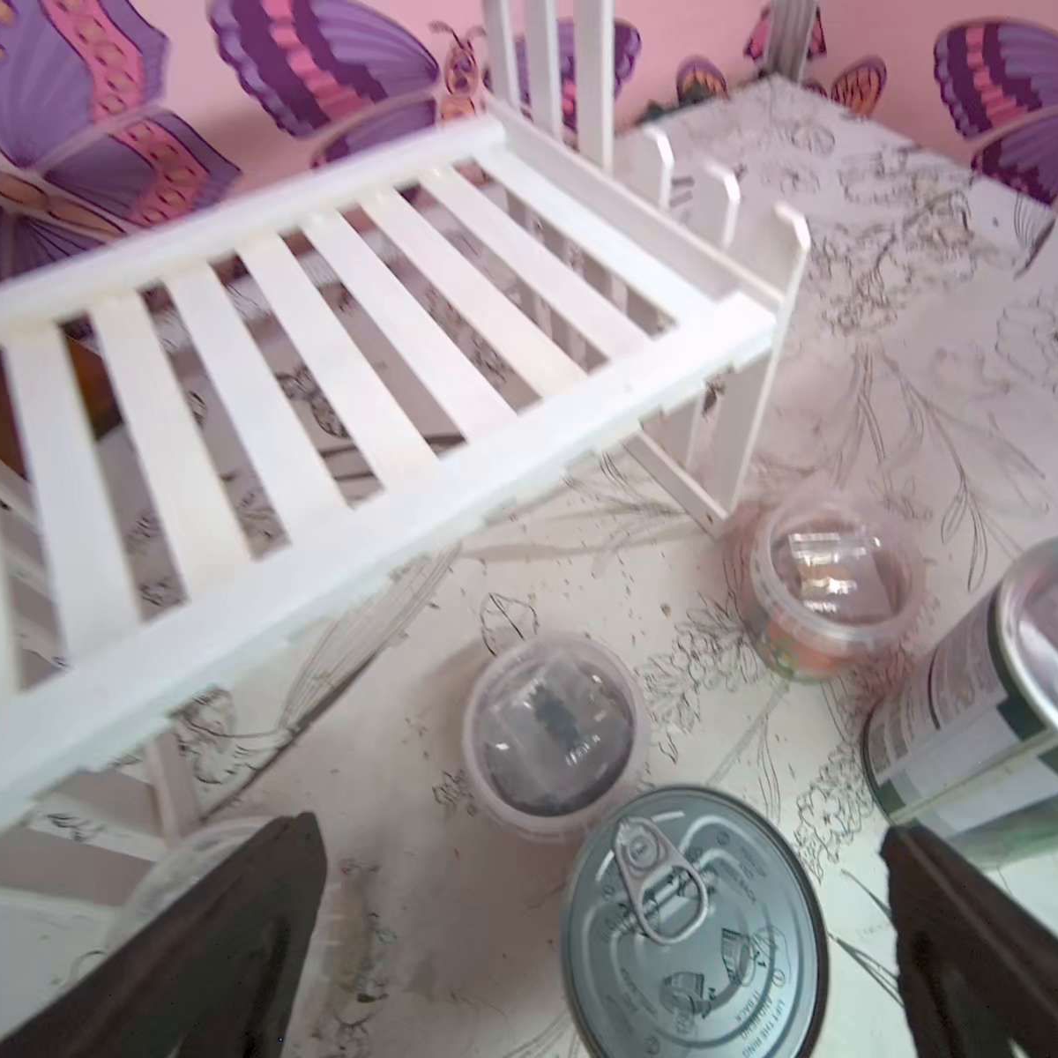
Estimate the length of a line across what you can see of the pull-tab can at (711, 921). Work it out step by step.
Physical size ≈ 7.3 cm
Endpoints: (561, 921), (823, 921)
Size in pixels = 823 - 561 = 262 px
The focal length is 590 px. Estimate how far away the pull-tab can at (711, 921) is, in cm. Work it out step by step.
Depth = focal length × physical size / size in pixels = 590 × 7.3 / 262 = 16.4 cm
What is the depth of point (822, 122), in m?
0.590
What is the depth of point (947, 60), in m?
0.561
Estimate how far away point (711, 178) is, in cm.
21.7
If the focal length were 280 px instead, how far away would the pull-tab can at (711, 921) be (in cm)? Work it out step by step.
Depth = focal length × physical size / size in pixels = 280 × 7.3 / 262 = 7.8 cm
